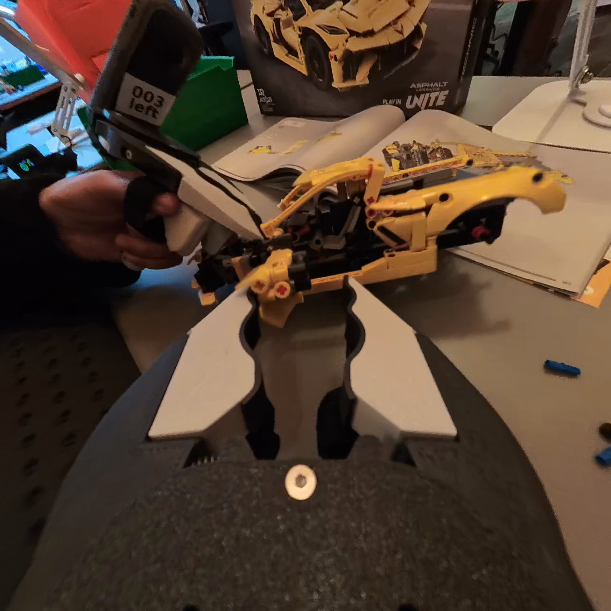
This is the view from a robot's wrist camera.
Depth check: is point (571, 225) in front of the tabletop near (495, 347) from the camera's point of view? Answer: No
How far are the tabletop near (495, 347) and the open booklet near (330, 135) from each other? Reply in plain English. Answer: Taking depth into account, the tabletop near (495, 347) and the open booklet near (330, 135) are 0.32 m apart.
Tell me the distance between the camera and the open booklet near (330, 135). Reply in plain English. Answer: The open booklet near (330, 135) sits 0.34 m from the camera.
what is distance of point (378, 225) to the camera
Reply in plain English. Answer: From where the picture was taken, point (378, 225) is about 0.15 m away.
